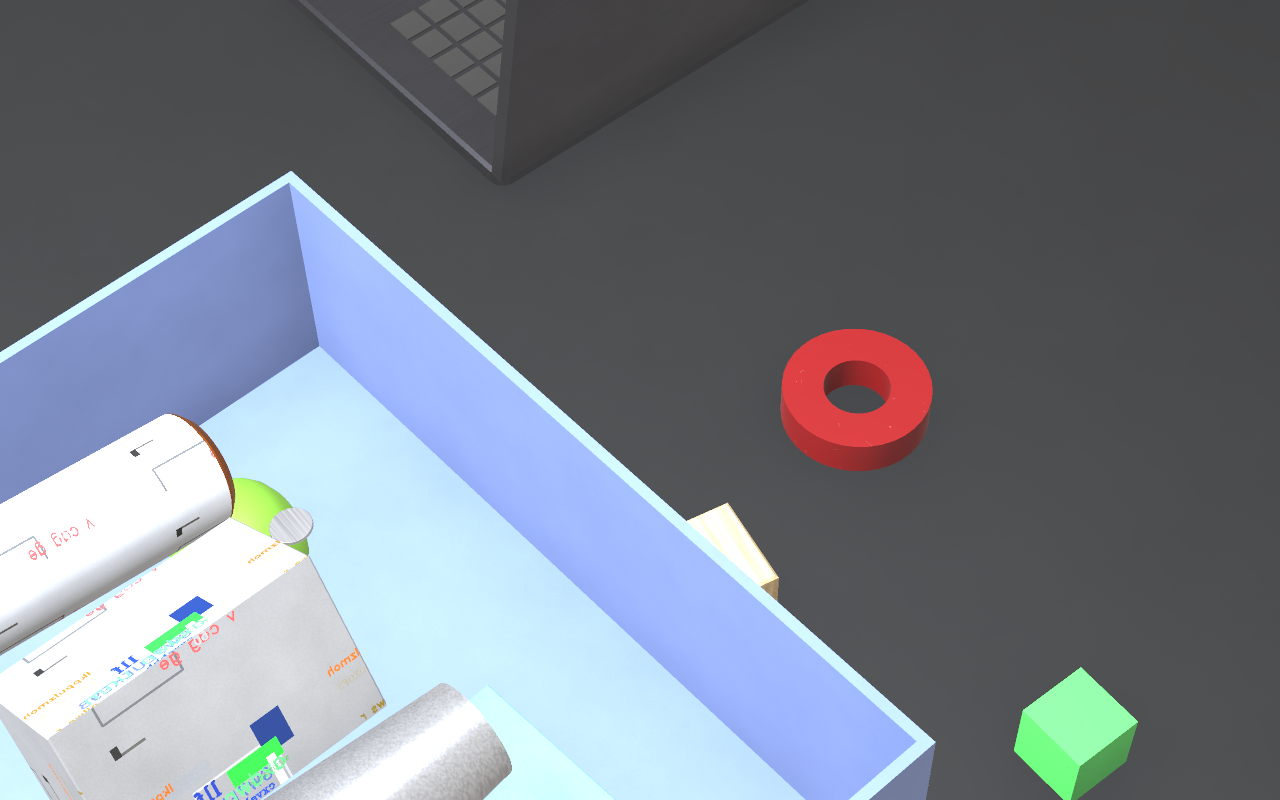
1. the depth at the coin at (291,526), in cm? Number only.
103.5
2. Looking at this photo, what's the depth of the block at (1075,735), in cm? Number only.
100.0
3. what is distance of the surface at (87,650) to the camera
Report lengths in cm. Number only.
92.5
